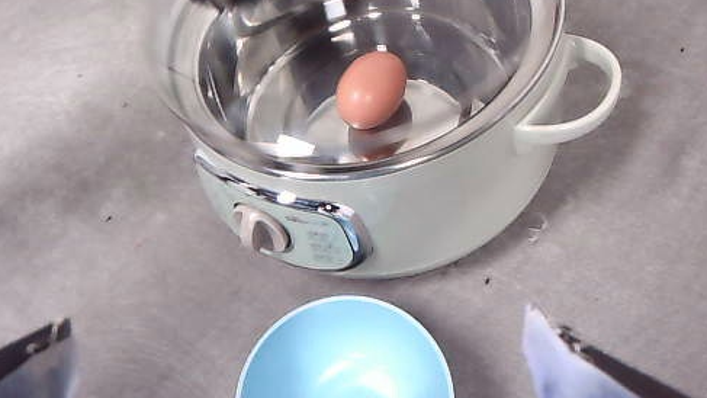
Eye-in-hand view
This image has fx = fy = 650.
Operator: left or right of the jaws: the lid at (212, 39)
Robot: Left, no doubt.
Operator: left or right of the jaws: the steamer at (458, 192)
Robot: Right, no doubt.
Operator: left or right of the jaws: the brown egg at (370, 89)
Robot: Right, no doubt.
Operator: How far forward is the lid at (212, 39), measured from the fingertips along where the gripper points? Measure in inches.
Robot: 13.3 inches along the approach axis.
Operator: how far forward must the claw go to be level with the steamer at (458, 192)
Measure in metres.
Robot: Close to 0.219 metres.
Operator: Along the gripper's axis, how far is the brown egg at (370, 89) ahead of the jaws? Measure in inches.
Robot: Approx. 12.3 inches.
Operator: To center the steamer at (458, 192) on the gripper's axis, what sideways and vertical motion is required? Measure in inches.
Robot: You'd move 3.2 inches right and 1.9 inches down.
